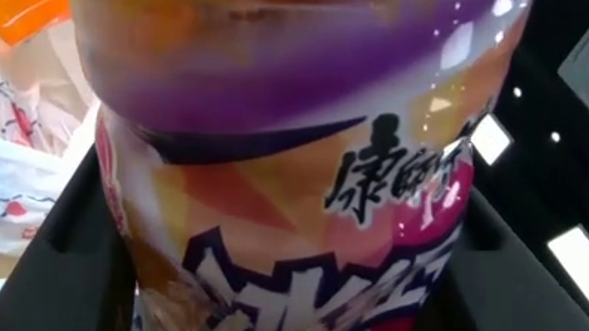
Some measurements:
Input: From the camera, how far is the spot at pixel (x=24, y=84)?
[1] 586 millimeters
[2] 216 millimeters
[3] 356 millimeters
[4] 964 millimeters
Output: 3
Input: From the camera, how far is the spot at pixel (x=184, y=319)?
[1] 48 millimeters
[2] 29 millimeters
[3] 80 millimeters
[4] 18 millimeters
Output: 3
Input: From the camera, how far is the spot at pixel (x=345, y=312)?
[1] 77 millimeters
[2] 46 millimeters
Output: 1
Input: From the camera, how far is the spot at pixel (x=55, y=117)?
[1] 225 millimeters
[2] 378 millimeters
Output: 2
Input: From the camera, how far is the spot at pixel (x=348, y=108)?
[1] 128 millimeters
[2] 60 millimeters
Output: 2
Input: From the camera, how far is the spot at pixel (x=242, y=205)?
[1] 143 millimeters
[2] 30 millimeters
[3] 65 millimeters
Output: 3
